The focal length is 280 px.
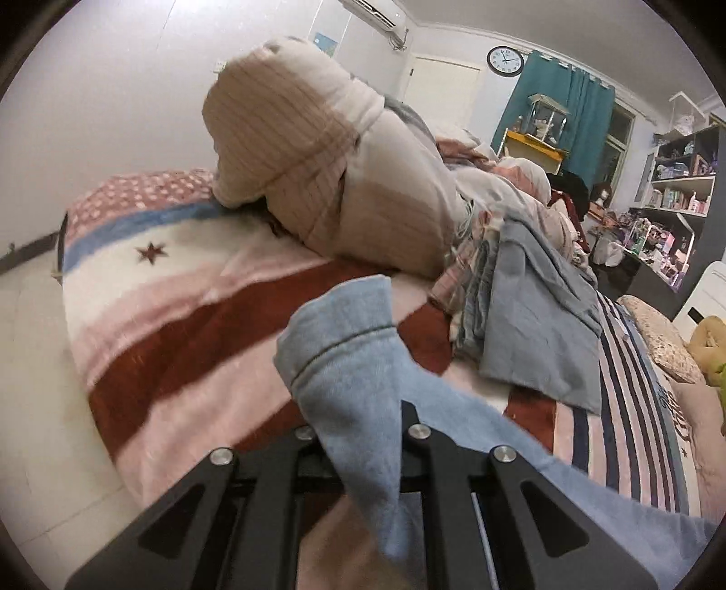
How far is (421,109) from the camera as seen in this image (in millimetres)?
2672

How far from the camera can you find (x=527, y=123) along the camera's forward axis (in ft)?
6.443

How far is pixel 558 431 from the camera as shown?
23.2cm

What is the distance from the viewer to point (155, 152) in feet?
3.919

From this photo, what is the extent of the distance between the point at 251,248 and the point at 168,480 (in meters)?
0.295

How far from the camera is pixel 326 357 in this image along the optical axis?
0.262ft

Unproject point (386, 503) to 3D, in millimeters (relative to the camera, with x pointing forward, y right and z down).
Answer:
(64, 7, 56)

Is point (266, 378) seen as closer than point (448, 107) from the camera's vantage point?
Yes

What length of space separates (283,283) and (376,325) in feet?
0.789

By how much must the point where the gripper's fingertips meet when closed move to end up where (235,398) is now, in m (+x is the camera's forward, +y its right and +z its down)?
(0.045, -0.088, 0.032)

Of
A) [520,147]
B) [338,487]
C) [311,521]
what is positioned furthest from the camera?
[520,147]

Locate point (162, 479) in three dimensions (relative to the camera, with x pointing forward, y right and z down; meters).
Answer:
(0.116, -0.125, 0.110)

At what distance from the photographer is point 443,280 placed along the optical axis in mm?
365

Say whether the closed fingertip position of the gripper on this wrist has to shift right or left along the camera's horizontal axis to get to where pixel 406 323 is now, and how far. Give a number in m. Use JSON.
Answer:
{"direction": "right", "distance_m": 0.053}

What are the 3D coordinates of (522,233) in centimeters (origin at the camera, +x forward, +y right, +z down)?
(27.7, 18.9, -8.3)

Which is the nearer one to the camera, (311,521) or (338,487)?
(338,487)

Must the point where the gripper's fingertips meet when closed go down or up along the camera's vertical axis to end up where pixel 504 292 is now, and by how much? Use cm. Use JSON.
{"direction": "up", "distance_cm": 4.8}

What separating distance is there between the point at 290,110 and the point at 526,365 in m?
0.381

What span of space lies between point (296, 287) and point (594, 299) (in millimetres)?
475

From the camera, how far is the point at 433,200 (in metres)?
0.341

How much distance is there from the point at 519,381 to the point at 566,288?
0.591ft

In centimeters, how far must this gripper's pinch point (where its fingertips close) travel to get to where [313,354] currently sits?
5.4

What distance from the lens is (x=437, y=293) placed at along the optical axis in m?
0.363

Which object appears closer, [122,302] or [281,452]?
[281,452]

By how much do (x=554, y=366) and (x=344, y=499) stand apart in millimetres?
282

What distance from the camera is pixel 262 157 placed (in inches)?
11.20

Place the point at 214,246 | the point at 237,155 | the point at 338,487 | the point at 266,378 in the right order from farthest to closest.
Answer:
the point at 214,246, the point at 237,155, the point at 266,378, the point at 338,487
